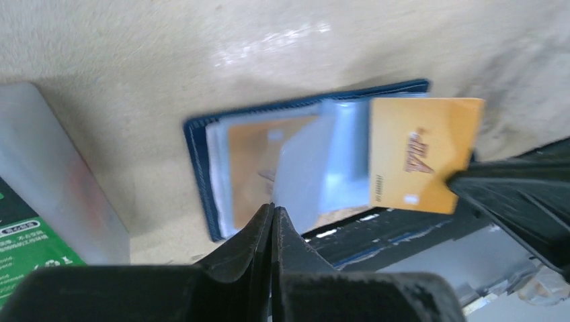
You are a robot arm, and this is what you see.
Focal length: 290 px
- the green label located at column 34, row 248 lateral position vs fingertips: Left by 3.6 inches
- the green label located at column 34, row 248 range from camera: 4.4 inches
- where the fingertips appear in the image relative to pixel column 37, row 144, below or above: Below
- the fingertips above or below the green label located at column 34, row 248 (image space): Above
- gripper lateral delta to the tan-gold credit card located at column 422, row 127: Right by 3.3 inches
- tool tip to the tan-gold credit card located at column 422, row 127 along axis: 1.7 inches
